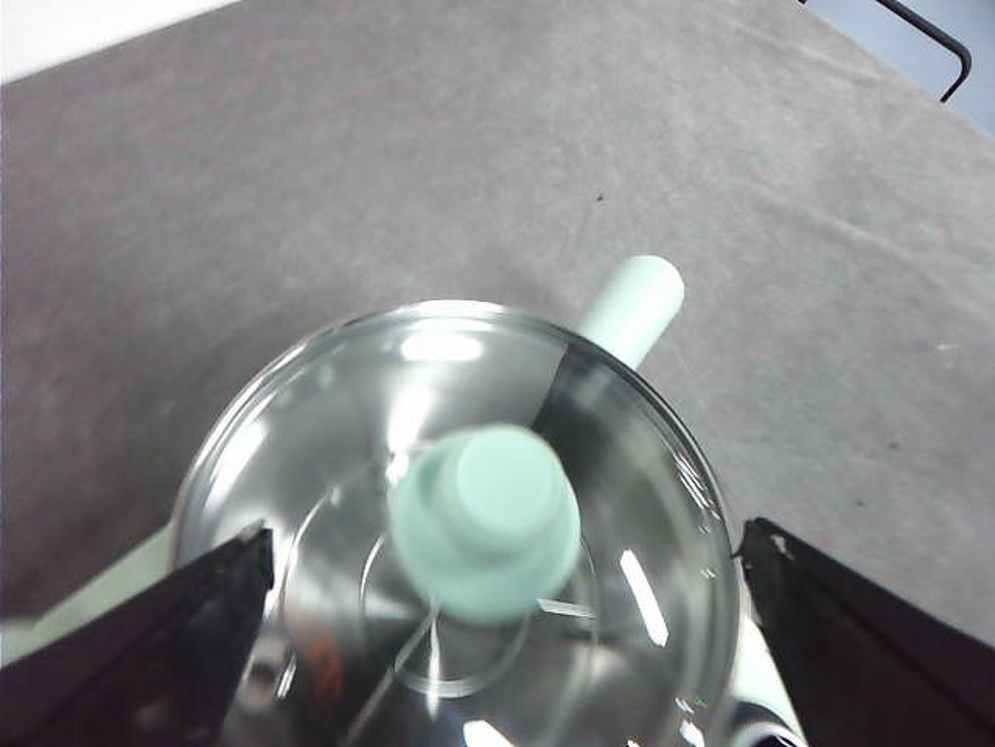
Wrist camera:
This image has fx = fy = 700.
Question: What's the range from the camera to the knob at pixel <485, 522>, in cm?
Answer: I'd say 16.1 cm.

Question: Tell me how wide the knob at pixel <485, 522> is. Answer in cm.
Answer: I'd estimate 4.7 cm.

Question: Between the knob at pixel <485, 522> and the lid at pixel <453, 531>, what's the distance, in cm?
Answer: I'd say 1.0 cm.

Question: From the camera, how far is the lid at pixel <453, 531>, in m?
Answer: Approximately 0.167 m.

